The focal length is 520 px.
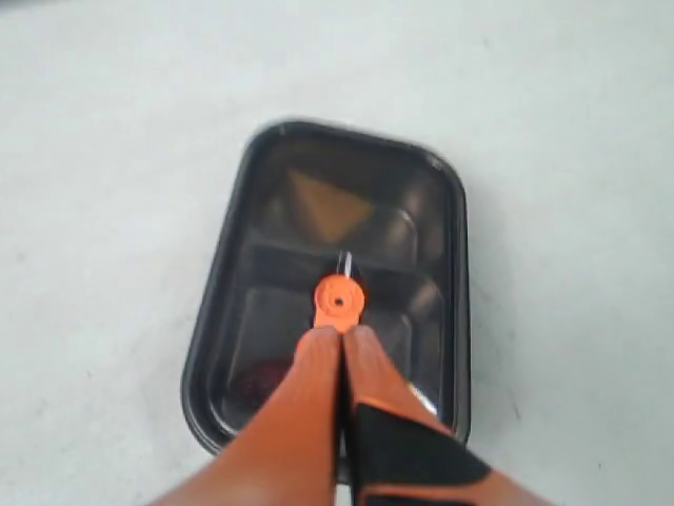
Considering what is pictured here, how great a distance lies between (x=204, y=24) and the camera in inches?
19.30

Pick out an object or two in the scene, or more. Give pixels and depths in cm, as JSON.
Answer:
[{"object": "sausage", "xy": [261, 380], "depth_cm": 33.2}, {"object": "cheese", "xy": [328, 203], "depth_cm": 36.9}]

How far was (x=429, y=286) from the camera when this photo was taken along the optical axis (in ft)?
1.117

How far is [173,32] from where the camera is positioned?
1.573 ft

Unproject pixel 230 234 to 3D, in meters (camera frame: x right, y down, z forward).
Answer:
(-0.064, 0.003, 0.313)

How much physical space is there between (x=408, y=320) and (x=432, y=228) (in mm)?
71

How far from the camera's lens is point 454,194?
376 millimetres

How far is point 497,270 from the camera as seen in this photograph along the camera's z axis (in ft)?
1.351

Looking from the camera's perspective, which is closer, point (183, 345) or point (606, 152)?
point (183, 345)

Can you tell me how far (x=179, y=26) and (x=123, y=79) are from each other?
0.262 ft

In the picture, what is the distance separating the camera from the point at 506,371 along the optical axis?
37.4 centimetres

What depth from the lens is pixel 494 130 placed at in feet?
1.584

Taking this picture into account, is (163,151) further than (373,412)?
Yes

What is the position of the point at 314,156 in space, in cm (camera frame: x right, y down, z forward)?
(-1.5, -5.2, 36.7)

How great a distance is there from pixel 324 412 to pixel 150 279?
0.312 metres

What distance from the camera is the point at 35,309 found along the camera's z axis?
0.345 meters

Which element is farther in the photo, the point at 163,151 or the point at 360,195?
the point at 163,151

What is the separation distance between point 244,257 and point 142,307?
3.42 inches
